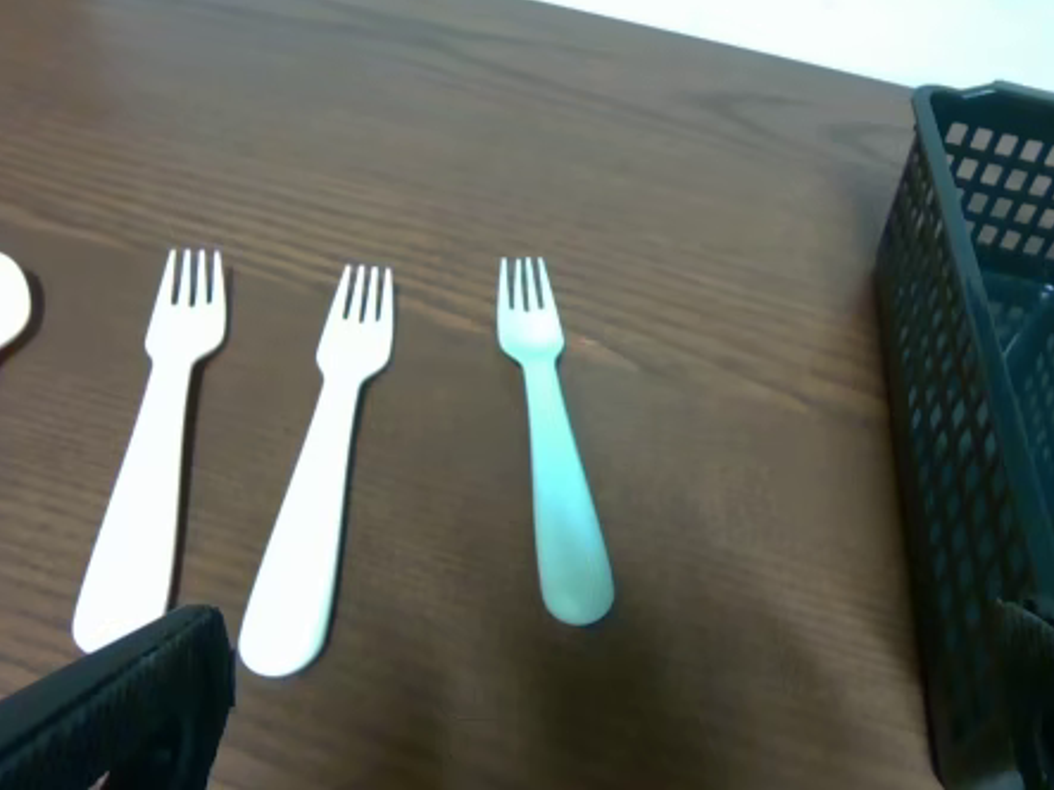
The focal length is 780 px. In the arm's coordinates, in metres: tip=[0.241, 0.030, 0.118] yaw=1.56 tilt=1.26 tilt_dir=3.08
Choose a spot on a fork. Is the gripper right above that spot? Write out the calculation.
Fork: at (567, 529)
Spot straight below the gripper: below the picture
Gap right in the picture ~ 0.003 m
Gap up in the picture ~ 0.100 m
Picture right, in the arm's axes = (cos(yaw), sin(yaw)) = (cos(1.56), sin(1.56)) = (0.011, 1.000)
Picture up, in the arm's axes = (-sin(yaw), cos(yaw)) = (-1.000, 0.011)
Move = gap right * picture right + gap up * picture up = 0.003 * (0.011, 1.000) + 0.100 * (-1.000, 0.011) = (-0.100, 0.004) m
New position = tip + move = (0.241, 0.030) + (-0.100, 0.004) = (0.141, 0.034) m
Distance to move = sqrt((-0.100)**2 + 0.004**2) = 0.100 m
Lined up (within 0.02 m)? 0.100 >= 0.02, so no
